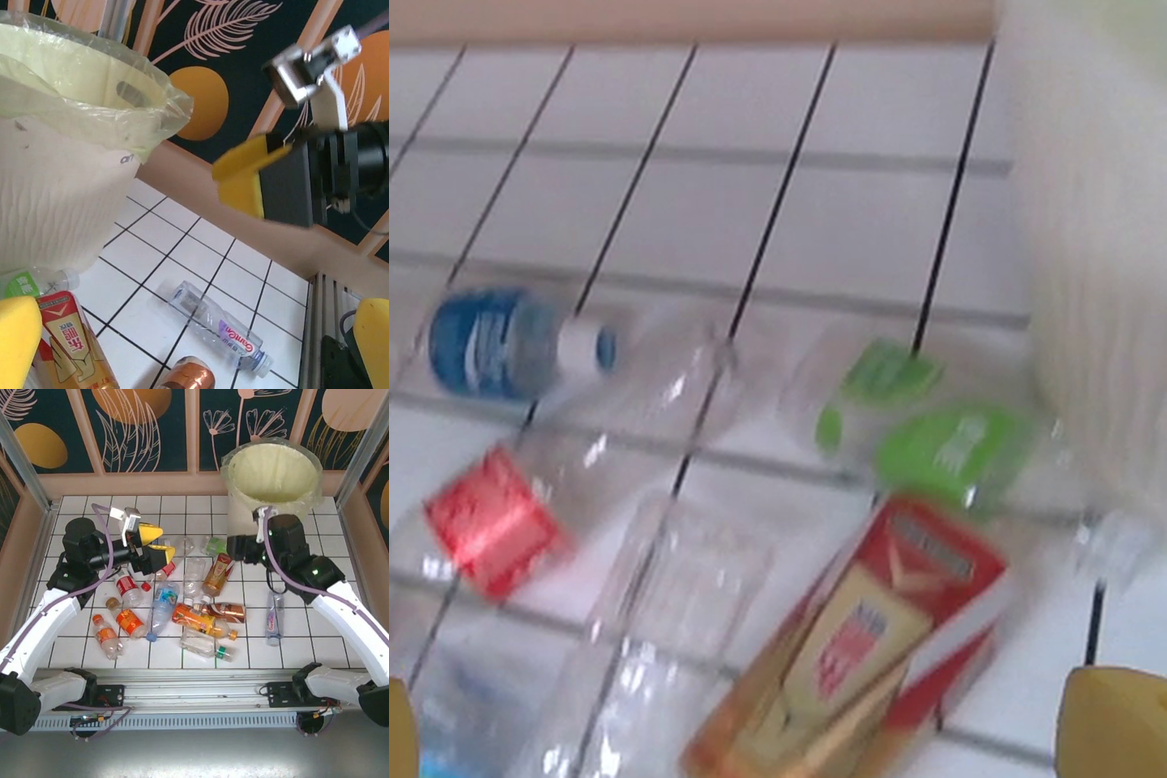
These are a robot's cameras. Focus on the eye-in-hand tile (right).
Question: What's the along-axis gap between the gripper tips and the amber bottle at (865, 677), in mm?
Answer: 174 mm.

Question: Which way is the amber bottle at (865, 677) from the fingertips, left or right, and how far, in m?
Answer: Roughly 0.05 m to the right.

